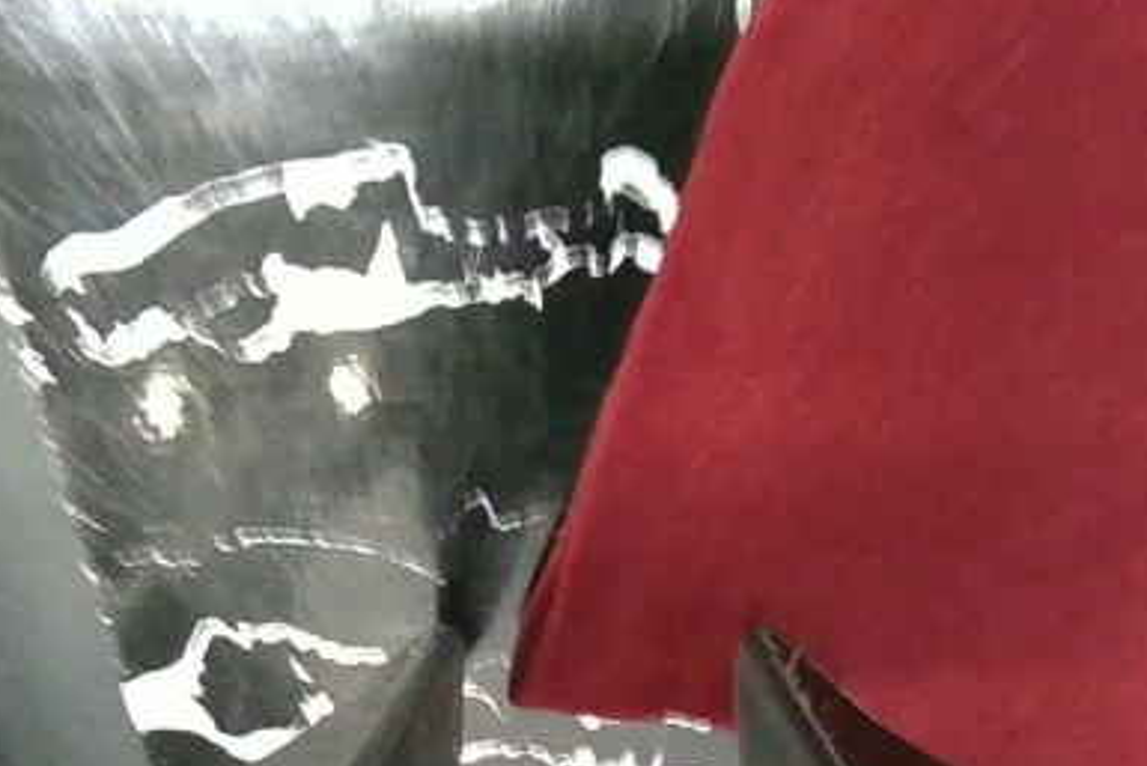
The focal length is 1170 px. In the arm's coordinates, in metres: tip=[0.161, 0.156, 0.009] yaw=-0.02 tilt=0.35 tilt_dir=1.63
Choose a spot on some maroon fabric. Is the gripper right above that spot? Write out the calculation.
Maroon fabric: pixel (1082, 380)
Going straight down, the gripper lands at: (594, 646)
Offset right in the image ≈ 0.055 m
Offset up in the image ≈ 0.038 m
Image right, in the arm's axes = (cos(yaw), sin(yaw)) = (cos(-0.02), sin(-0.02)) = (1.000, -0.020)
Image up, in the arm's axes = (-sin(yaw), cos(yaw)) = (0.020, 1.000)
Move = offset right × image right + offset up × image up = 0.055 × (1.000, -0.020) + 0.038 × (0.020, 1.000) = (0.056, 0.037) m
Target = tip + move = (0.161, 0.156) + (0.056, 0.037) = (0.217, 0.193) m
Distance to move = √(0.056² + 0.037²) = 0.067 m
Lined up (within 0.02 m)? 0.067 ≥ 0.02, so no
